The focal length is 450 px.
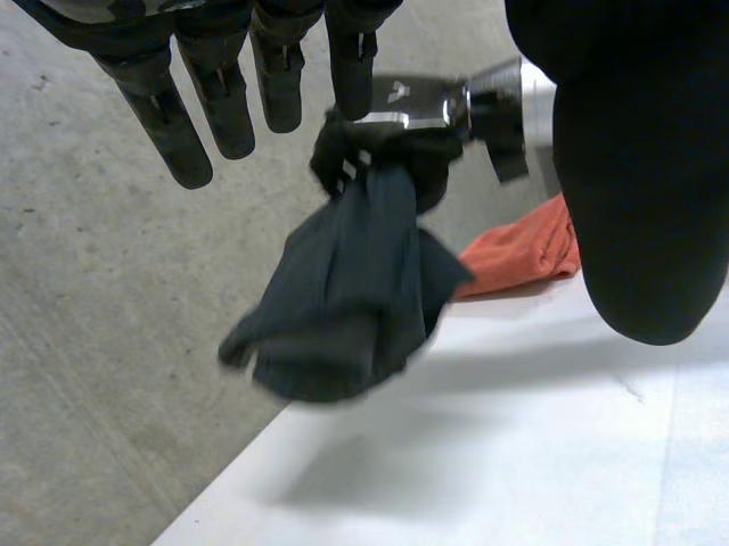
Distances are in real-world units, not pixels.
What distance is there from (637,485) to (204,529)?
1.509 ft

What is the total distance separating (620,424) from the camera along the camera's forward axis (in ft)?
1.134

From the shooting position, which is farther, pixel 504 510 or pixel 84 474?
pixel 84 474

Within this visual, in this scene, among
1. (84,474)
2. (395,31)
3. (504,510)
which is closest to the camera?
(504,510)

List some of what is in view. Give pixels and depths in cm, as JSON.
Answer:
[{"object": "orange cloth", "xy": [518, 256], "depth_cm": 60.7}]

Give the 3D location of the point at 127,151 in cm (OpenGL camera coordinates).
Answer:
(-34.1, 17.9, -63.5)

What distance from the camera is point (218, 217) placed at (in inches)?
28.06

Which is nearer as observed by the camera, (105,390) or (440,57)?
(105,390)

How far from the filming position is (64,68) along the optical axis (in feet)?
1.963

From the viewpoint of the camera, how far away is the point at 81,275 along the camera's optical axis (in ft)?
1.855

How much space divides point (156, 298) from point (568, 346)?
0.531 metres

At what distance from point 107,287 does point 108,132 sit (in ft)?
0.727

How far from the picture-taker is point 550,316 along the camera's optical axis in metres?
0.540

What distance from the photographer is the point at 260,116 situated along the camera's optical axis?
2.645 ft

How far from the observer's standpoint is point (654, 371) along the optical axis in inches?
14.85

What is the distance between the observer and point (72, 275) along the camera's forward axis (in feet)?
1.832

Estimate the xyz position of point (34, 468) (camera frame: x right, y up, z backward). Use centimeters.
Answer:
(-37.1, -21.5, -49.7)

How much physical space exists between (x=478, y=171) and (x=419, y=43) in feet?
1.277
